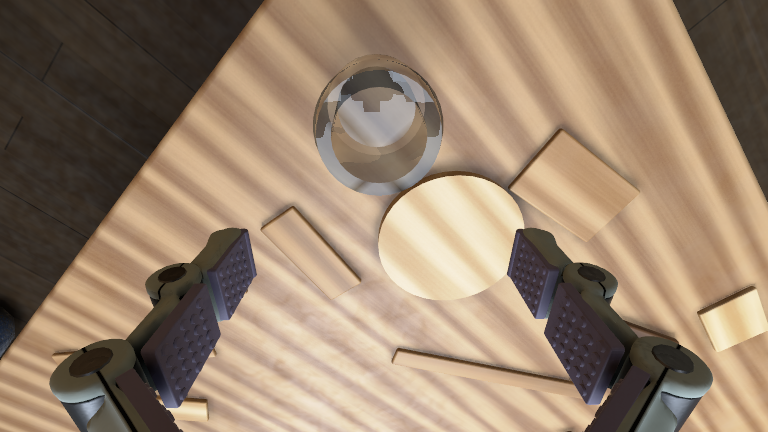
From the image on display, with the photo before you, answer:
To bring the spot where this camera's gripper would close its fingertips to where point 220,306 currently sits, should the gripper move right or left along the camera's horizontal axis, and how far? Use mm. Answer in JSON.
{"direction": "left", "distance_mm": 55}

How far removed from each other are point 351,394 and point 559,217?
0.41 meters

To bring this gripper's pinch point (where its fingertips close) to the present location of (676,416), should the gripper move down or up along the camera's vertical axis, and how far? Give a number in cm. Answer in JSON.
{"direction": "down", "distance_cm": 3.1}

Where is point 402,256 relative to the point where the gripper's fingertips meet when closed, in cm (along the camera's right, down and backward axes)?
(2.2, 3.3, -25.9)

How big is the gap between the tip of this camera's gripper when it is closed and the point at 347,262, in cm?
28.4

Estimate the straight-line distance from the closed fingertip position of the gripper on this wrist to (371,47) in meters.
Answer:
0.24

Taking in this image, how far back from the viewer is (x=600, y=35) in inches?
12.20

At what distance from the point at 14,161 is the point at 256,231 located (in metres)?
1.23

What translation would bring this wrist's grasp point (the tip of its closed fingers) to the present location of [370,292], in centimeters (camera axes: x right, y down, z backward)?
(-1.7, 8.5, -30.1)

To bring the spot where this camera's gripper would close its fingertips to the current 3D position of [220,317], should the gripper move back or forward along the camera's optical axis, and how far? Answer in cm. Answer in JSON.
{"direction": "back", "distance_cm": 2.2}

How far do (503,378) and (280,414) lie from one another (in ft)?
1.19

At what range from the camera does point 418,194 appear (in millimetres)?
362

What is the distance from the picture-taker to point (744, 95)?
1.05 meters

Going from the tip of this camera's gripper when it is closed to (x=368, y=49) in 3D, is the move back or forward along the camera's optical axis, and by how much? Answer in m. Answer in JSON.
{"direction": "forward", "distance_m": 0.169}

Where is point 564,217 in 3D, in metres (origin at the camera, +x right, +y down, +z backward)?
(0.208, 0.002, -0.389)

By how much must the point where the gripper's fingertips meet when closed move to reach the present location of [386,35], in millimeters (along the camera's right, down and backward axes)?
(3, -177, -164)

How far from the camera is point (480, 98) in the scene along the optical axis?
13.07 inches

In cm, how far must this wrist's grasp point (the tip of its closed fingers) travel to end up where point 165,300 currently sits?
7.6

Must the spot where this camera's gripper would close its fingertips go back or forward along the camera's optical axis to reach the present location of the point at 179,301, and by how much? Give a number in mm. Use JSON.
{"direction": "back", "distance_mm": 43}

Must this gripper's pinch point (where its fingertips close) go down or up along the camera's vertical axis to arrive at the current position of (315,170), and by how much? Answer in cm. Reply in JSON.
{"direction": "up", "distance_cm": 6.3}
